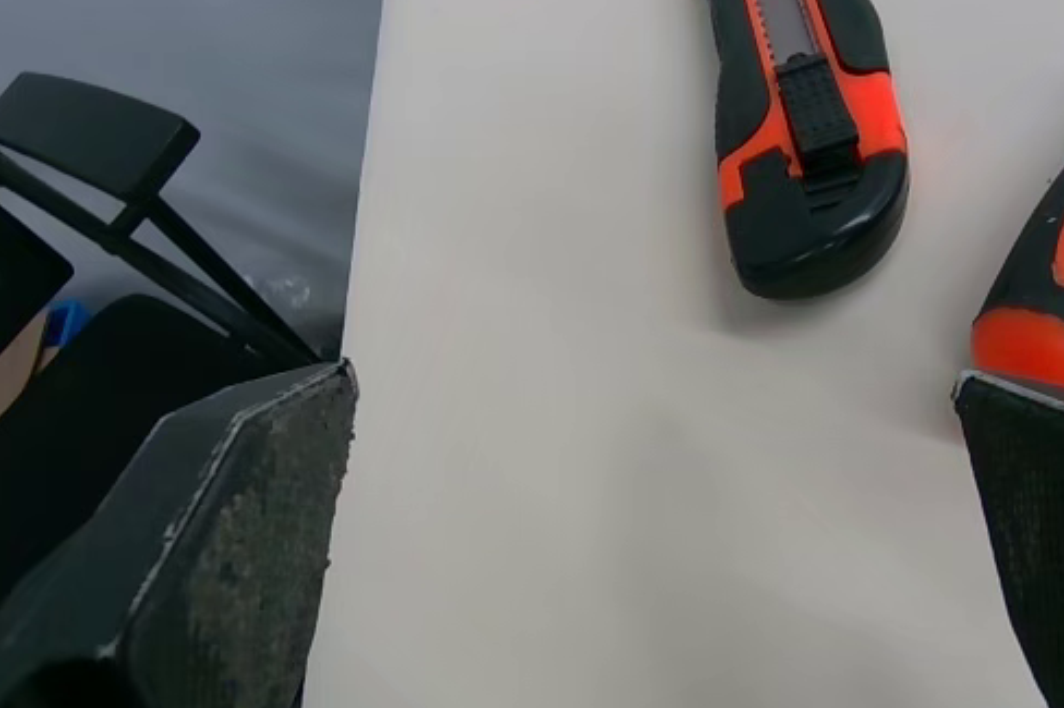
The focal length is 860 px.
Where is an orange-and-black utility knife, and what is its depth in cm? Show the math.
Pixel: (809, 136)
Opposite edges: (717, 108), (893, 94)
Size in pixels = √((893 - 717)² + (108 - 94)²) = 177 px
True size ≈ 3.8 cm
Distance from the camera = focal length × true size / size in pixels = 860 × 3.8 / 177 = 18.5 cm
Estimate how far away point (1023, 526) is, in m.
0.084
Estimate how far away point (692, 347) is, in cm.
17.6
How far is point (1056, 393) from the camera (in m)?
0.083
